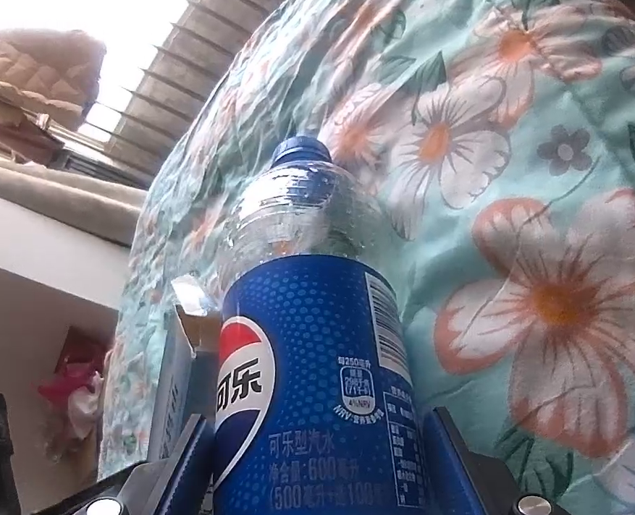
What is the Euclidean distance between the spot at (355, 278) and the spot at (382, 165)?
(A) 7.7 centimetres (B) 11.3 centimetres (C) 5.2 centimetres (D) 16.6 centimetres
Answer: A
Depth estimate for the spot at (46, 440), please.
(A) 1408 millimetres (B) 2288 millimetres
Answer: A
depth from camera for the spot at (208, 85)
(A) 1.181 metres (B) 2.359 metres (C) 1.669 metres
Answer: B
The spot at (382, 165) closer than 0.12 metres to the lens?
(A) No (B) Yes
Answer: A
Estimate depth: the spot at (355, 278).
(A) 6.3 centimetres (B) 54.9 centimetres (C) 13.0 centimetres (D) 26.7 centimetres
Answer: C
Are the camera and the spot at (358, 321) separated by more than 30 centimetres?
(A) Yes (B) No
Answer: B
